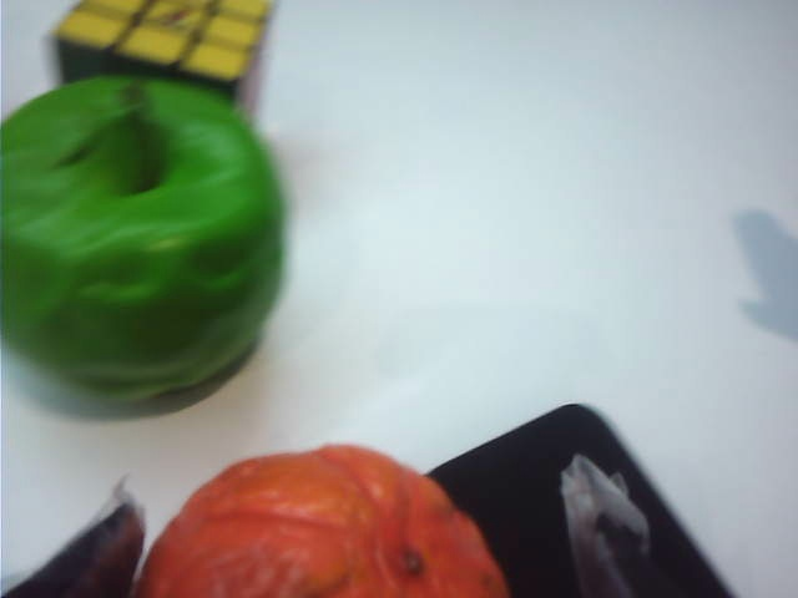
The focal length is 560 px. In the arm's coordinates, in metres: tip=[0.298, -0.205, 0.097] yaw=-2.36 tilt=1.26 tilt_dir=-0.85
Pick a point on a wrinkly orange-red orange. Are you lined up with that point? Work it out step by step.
Wrinkly orange-red orange: at (331, 522)
Going straight down, the gripper lands at: (354, 526)
Error right in the picture: about -0.005 m
Error up in the picture: about -0.004 m
Picture right, in the arm's axes = (cos(yaw), sin(yaw)) = (cos(-2.36), sin(-2.36)) = (-0.710, -0.704)
Picture up, in the arm's axes = (-sin(yaw), cos(yaw)) = (0.704, -0.710)
Move = error right * picture right + error up * picture up = -0.005 * (-0.710, -0.704) + (-0.004) * (0.704, -0.710) = (0.001, 0.006) m
Target = tip + move = (0.298, -0.205) + (0.001, 0.006) = (0.299, -0.199) m
Length of the move = sqrt(0.001^2 + 0.006^2) = 0.006 m
Lined up (within 0.02 m)? 0.006 < 0.02, so yes
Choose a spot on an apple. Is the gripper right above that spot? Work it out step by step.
Apple: at (142, 198)
Going straight down, the gripper lands at: (354, 526)
Error right in the picture: about -0.055 m
Error up in the picture: about 0.066 m
Picture right, in the arm's axes = (cos(yaw), sin(yaw)) = (cos(-2.36), sin(-2.36)) = (-0.710, -0.704)
Picture up, in the arm's axes = (-sin(yaw), cos(yaw)) = (0.704, -0.710)
Move = error right * picture right + error up * picture up = -0.055 * (-0.710, -0.704) + 0.066 * (0.704, -0.710) = (0.086, -0.008) m
Target = tip + move = (0.298, -0.205) + (0.086, -0.008) = (0.384, -0.213) m
Length of the move = sqrt(0.086^2 + (-0.008)^2) = 0.086 m
Lined up (within 0.02 m)? 0.086 >= 0.02, so no
